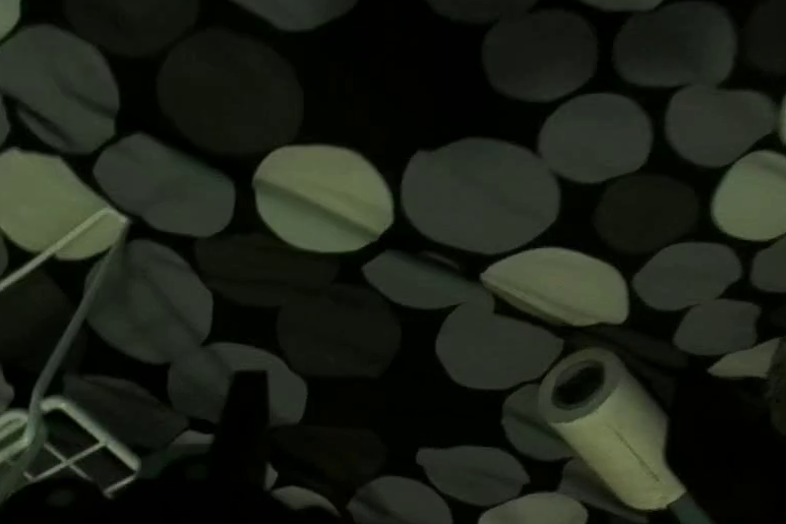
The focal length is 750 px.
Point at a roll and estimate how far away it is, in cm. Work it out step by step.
Location: (598, 406)
Opposite edges: (557, 363), (682, 496)
Size in pixels = sqrt((682 - 557)^2 + (496 - 363)^2) = 183 px
Physical size ≈ 12.2 cm
Distance = focal length * physical size / size in pixels = 750 * 12.2 / 183 = 50.0 cm
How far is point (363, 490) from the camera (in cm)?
59.9
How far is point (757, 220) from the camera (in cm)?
40.5
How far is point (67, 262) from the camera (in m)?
0.520
